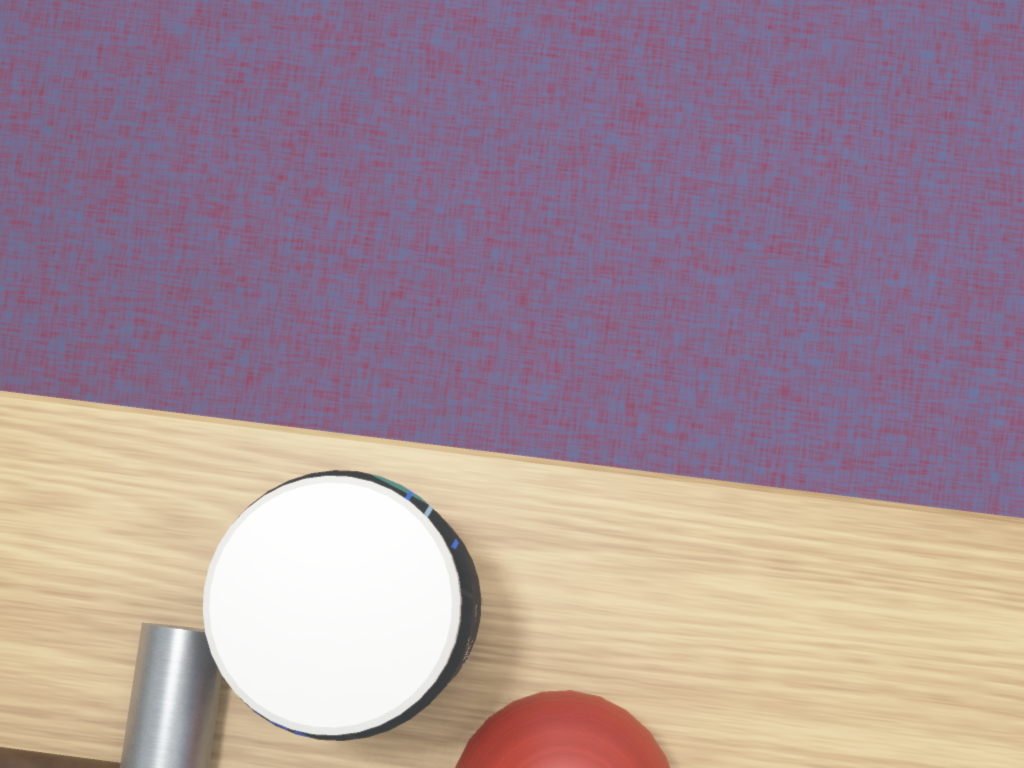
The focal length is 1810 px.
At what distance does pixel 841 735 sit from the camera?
0.562 metres

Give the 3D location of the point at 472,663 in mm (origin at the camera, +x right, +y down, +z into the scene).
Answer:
(-12, 87, 565)

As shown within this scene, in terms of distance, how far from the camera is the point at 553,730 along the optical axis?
50.9 cm

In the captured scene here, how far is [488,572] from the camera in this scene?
0.568 metres

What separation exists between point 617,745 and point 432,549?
0.099 m

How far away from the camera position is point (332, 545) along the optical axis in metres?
0.449

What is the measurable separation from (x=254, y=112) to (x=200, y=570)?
2.265ft

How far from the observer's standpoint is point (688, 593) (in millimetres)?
567

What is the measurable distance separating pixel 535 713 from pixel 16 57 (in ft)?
2.757

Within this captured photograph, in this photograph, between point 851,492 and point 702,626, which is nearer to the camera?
point 702,626

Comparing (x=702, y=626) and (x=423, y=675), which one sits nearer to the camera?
(x=423, y=675)

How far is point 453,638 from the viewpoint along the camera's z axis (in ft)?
1.470

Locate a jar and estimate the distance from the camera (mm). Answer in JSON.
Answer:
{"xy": [340, 605], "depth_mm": 447}

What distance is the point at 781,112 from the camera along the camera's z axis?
3.969 ft

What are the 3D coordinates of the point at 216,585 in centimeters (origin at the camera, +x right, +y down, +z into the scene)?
(-7.3, 5.0, 44.8)

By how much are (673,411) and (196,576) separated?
2.138ft

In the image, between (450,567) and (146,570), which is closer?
(450,567)

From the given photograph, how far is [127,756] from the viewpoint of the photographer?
0.541 meters
